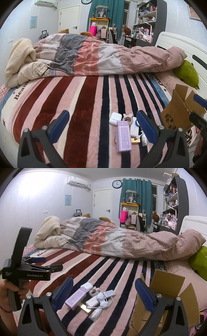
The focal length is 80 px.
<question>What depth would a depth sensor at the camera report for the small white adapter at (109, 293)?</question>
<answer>11.8 in</answer>
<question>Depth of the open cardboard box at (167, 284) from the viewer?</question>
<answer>7.2 in</answer>
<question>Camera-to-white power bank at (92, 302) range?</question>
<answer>10.5 in</answer>
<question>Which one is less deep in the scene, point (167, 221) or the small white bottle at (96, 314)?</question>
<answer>The small white bottle at (96, 314)</answer>
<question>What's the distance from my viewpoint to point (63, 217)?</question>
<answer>82.7 in</answer>
